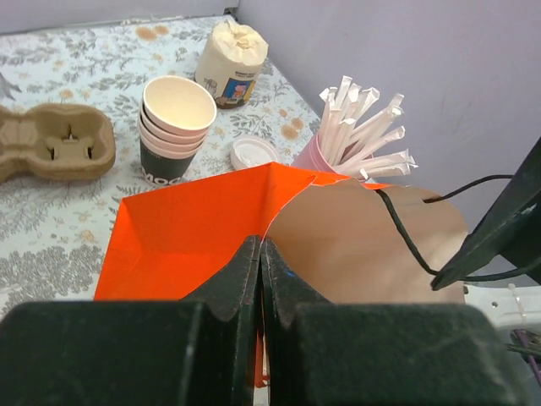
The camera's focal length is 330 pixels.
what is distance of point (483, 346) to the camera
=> Close to 0.030 m.
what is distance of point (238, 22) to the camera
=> Close to 0.870 m.
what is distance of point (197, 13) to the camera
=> Close to 0.789 m.
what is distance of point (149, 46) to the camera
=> Close to 0.658 m.
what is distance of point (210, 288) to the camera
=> Close to 0.086 m.
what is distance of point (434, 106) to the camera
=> Close to 0.620 m.
